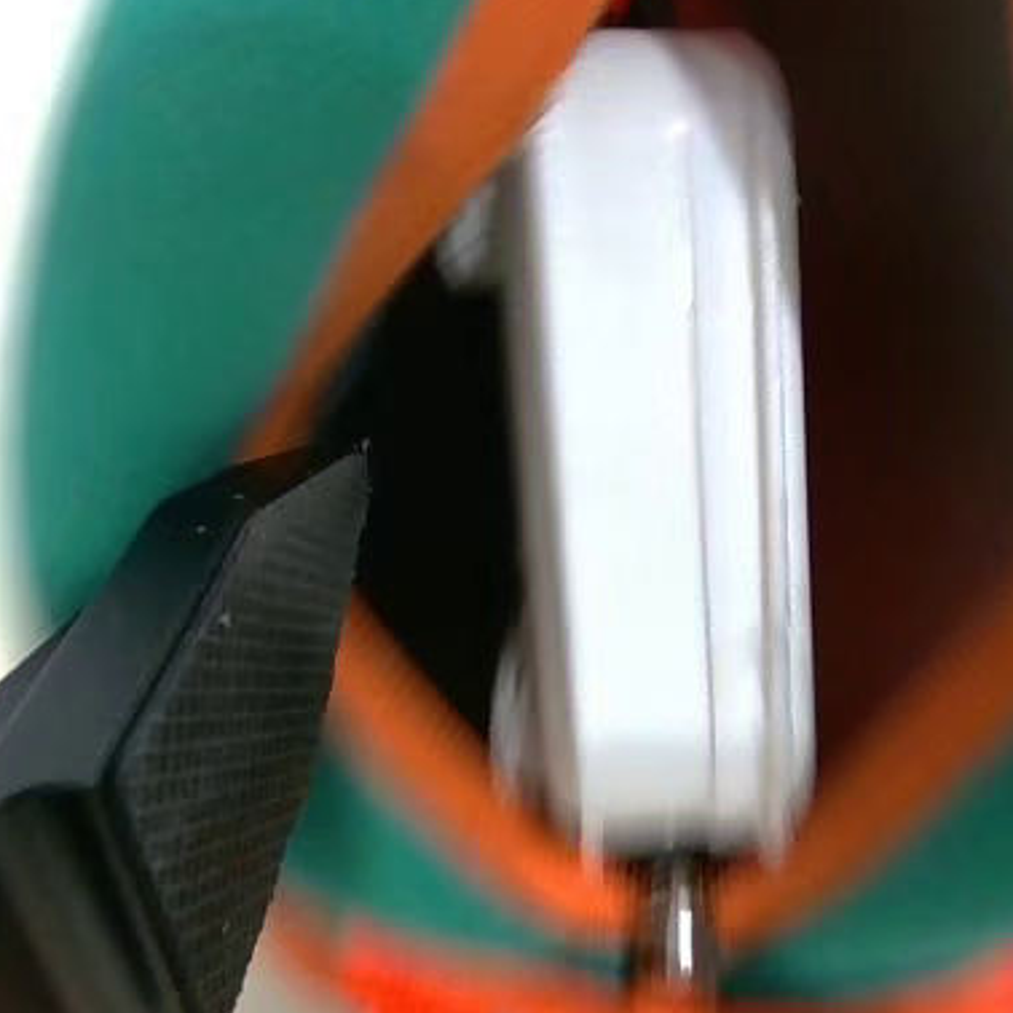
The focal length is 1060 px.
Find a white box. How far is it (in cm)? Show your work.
Pixel: (668, 443)
Edges: (643, 30), (657, 968)
Span in pixels = √((657 - 643)² + (968 - 30)²) = 938 px
Real span ≈ 9.1 cm
Distance from the camera = focal length × real span / span in pixels = 1060 × 9.1 / 938 = 10.3 cm
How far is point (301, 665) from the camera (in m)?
0.082
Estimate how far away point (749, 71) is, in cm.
9.1
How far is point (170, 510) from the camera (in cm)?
7.6
